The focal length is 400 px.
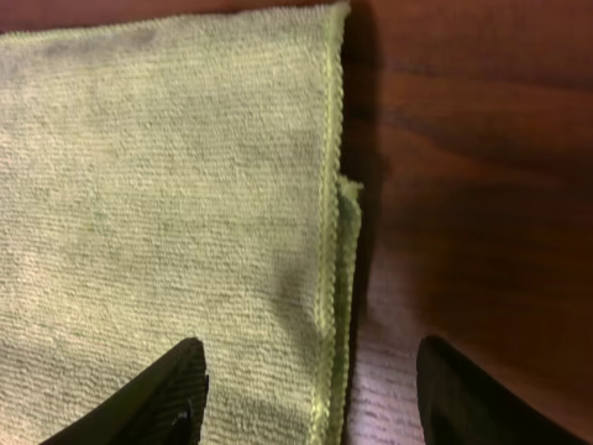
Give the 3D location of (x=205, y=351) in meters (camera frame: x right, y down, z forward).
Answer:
(-0.028, 0.041, 0.127)

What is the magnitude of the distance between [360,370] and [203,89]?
0.096m

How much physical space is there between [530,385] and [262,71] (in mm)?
109

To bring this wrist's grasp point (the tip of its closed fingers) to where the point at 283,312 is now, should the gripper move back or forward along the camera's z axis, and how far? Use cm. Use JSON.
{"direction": "forward", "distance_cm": 2.2}

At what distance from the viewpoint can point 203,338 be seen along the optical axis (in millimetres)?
128

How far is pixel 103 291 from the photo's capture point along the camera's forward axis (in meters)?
0.141

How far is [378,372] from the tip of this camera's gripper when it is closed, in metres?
0.029

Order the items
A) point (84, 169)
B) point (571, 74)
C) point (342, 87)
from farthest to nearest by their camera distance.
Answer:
point (84, 169) > point (342, 87) > point (571, 74)

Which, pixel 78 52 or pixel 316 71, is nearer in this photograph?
pixel 316 71

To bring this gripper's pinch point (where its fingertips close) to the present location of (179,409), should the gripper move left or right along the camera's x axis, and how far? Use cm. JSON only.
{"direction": "left", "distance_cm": 2.5}

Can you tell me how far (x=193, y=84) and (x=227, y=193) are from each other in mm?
36

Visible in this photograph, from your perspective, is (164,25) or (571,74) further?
(164,25)

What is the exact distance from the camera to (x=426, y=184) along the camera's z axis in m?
0.106

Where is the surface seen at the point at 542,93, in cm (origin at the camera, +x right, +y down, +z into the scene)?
(6.0, -3.1, 9.5)

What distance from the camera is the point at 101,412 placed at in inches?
2.46

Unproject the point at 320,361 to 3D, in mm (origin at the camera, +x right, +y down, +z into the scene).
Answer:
(7, 39, 113)

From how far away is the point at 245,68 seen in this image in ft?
0.382

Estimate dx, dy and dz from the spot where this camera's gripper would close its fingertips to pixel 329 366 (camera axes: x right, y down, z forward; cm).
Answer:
(0.7, 0.6, 1.8)

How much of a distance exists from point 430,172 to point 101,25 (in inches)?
5.03

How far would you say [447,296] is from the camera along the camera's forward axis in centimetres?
10.5

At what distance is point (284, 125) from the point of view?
11.3cm

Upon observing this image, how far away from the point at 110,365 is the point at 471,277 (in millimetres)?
123

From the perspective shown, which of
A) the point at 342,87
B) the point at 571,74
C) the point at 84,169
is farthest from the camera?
the point at 84,169

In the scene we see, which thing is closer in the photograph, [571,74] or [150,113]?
[571,74]

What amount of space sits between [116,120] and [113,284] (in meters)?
0.056

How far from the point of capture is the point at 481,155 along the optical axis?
101 millimetres

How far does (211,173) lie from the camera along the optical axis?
124 millimetres
